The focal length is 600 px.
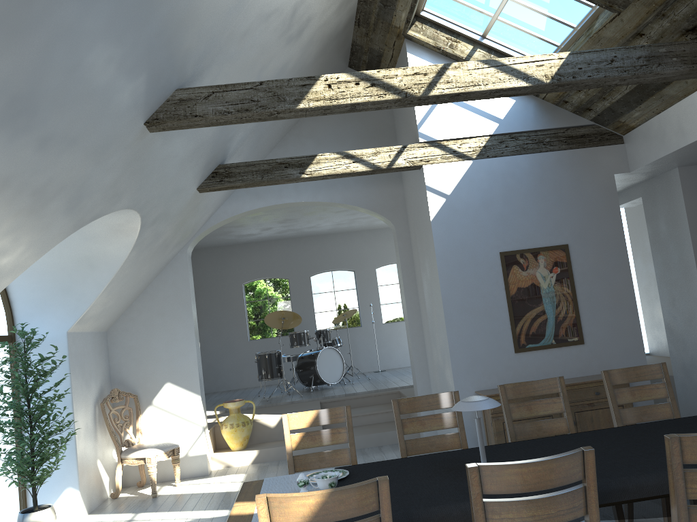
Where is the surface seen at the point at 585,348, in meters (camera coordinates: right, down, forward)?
(2.44, 0.90, 6.21)

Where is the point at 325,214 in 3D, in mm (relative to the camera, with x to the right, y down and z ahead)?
(-392, -801, 10376)

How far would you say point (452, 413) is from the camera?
13.4 feet

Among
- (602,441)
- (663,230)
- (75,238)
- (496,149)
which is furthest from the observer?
(663,230)

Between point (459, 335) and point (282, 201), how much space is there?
2.78 meters

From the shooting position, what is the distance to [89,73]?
10.7 feet

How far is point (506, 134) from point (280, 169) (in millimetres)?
2434

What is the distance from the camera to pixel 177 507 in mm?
5830

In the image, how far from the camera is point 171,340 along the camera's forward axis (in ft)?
23.6

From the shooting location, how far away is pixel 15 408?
5203mm

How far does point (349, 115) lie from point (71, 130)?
15.0ft

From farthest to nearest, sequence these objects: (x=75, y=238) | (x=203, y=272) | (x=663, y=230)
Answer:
(x=203, y=272) > (x=663, y=230) > (x=75, y=238)

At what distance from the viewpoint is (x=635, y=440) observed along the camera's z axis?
3.22 meters

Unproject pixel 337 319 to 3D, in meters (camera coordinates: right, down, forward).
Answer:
(-0.19, 1.05, 10.79)

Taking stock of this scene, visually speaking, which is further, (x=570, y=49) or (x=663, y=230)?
(x=663, y=230)

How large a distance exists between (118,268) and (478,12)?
4375 mm

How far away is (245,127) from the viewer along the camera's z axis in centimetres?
605

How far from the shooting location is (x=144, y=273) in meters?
6.76

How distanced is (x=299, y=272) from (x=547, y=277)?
276 inches

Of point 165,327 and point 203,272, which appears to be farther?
point 203,272

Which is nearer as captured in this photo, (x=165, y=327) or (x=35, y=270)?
(x=35, y=270)

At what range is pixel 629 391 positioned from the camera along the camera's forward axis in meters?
4.20

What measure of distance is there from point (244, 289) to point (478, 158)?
287 inches
